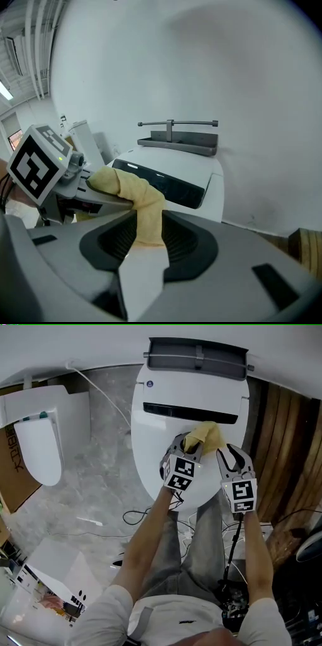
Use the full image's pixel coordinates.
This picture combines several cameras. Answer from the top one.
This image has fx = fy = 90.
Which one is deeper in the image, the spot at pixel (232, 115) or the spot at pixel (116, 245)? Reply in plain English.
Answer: Of the pair the spot at pixel (116, 245) and the spot at pixel (232, 115), the one farther out is the spot at pixel (232, 115).
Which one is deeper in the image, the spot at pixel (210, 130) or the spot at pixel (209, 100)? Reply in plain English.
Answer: Of the pair the spot at pixel (209, 100) and the spot at pixel (210, 130), the one farther out is the spot at pixel (210, 130).
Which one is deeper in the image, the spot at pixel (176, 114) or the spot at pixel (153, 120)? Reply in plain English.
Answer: Of the pair the spot at pixel (153, 120) and the spot at pixel (176, 114), the one farther out is the spot at pixel (153, 120).
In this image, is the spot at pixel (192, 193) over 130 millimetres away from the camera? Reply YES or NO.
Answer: YES.
